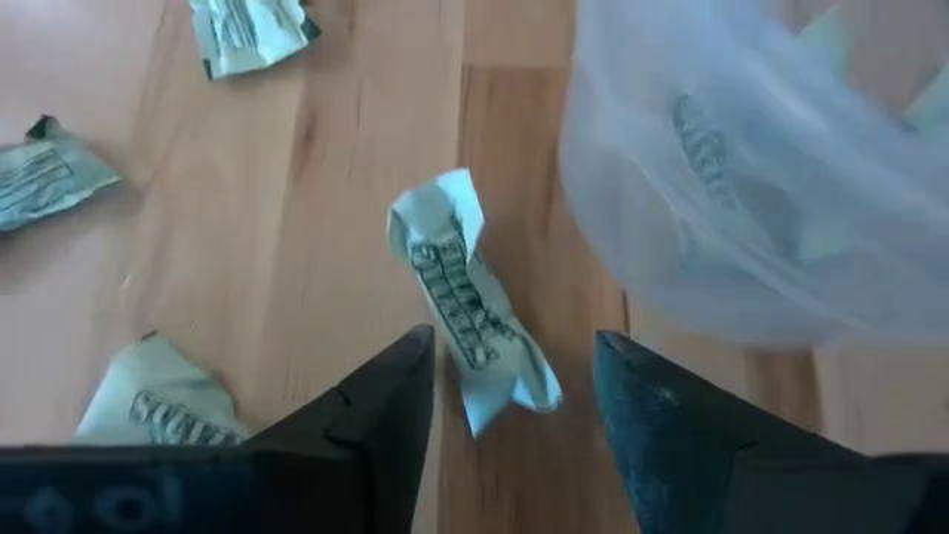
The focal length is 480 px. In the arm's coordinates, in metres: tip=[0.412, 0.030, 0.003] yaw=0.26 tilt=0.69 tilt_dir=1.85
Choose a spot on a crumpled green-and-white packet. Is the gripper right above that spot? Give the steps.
Crumpled green-and-white packet: at (467, 303)
Where the gripper would land: (522, 355)
Offset right in the picture ≈ -0.013 m
Offset up in the picture ≈ 0.011 m
Picture right, in the arm's axes = (cos(yaw), sin(yaw)) = (cos(0.26), sin(0.26)) = (0.966, 0.257)
Picture up, in the arm's axes = (-sin(yaw), cos(yaw)) = (-0.257, 0.966)
Move = offset right × picture right + offset up × picture up = -0.013 × (0.966, 0.257) + 0.011 × (-0.257, 0.966) = (-0.015, 0.007) m
New position = tip + move = (0.412, 0.030) + (-0.015, 0.007) = (0.397, 0.037) m
Distance to move = √((-0.015)² + 0.007²) = 0.017 m
Lined up (within 0.02 m)? 0.017 < 0.02, so yes
